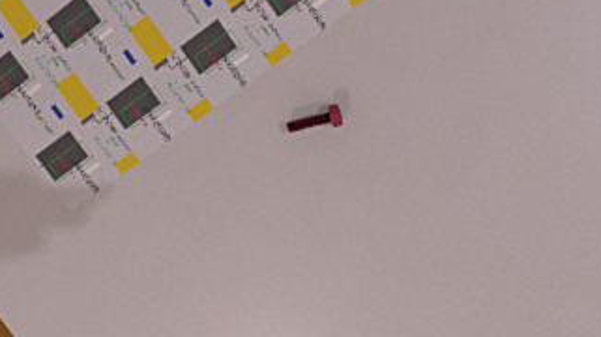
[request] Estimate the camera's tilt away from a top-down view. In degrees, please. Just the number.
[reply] 14
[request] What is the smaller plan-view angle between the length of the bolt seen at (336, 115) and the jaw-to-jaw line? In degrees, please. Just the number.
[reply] 15
